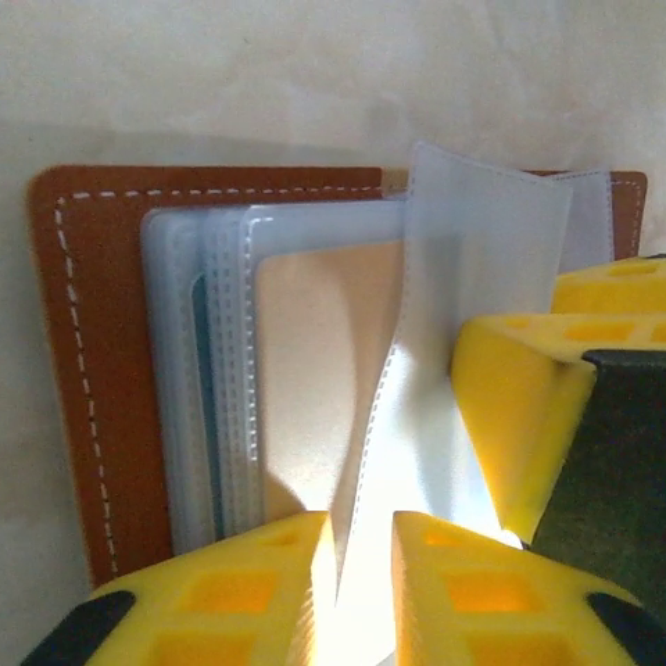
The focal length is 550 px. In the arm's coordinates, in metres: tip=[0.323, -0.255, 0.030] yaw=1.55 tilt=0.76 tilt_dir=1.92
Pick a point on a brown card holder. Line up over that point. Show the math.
Brown card holder: pixel (86, 208)
Where the gripper would land: (341, 526)
Gap right in the picture: about -0.036 m
Gap up in the picture: about 0.054 m
Picture right, in the arm's axes = (cos(yaw), sin(yaw)) = (cos(1.55), sin(1.55)) = (0.021, 1.000)
Picture up, in the arm's axes = (-sin(yaw), cos(yaw)) = (-1.000, 0.021)
Move = gap right * picture right + gap up * picture up = -0.036 * (0.021, 1.000) + 0.054 * (-1.000, 0.021) = (-0.055, -0.035) m
Target = tip + move = (0.323, -0.255) + (-0.055, -0.035) = (0.268, -0.290) m
Length of the move = sqrt((-0.055)^2 + (-0.035)^2) = 0.065 m
Lined up to begin with (within 0.02 m)? 0.065 >= 0.02, so no
